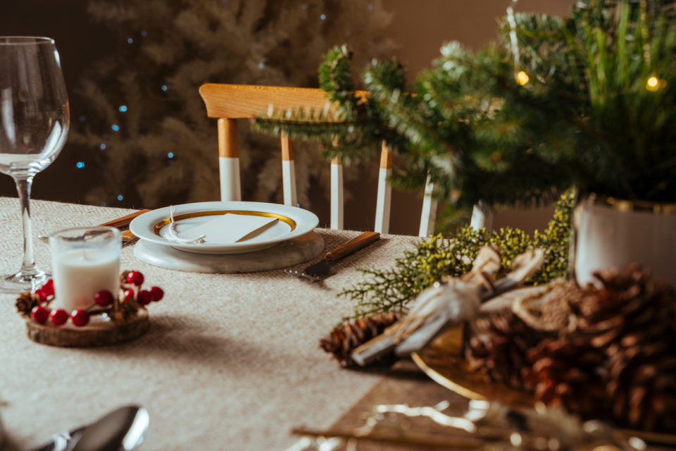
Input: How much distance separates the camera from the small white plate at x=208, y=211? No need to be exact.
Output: Approximately 131 centimeters
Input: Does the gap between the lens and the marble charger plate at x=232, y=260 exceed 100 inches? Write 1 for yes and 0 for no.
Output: 0
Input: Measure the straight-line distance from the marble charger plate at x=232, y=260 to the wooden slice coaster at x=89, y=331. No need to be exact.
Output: Approximately 25 centimeters
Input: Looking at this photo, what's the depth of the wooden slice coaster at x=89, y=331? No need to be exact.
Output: Approximately 93 centimeters
